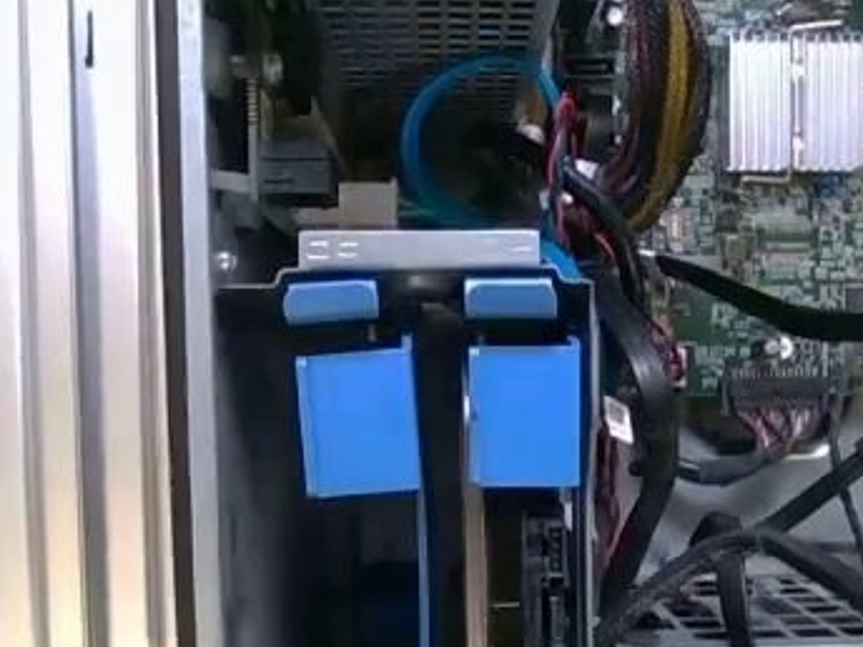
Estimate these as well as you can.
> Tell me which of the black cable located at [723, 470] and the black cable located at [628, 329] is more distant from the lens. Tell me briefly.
The black cable located at [723, 470] is more distant.
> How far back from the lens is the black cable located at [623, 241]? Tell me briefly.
It's about 24.0cm away.
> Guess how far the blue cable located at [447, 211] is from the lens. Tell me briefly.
Looks like 24.3cm.
